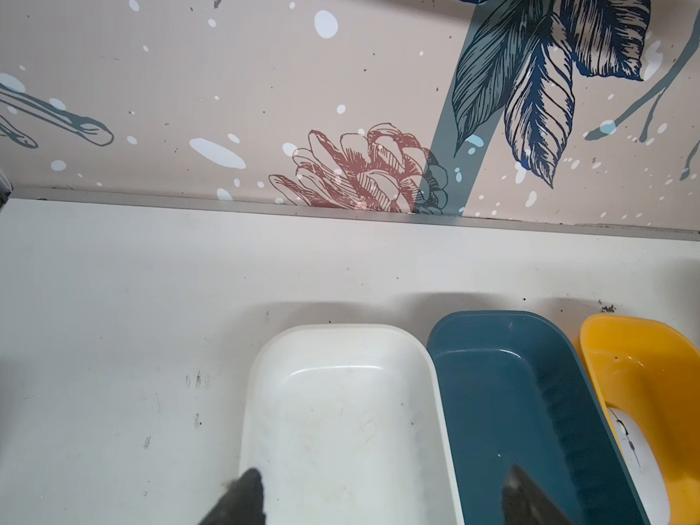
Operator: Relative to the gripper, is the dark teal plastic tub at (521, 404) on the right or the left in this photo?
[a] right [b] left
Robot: [a]
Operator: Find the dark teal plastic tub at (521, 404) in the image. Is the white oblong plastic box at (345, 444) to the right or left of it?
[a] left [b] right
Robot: [a]
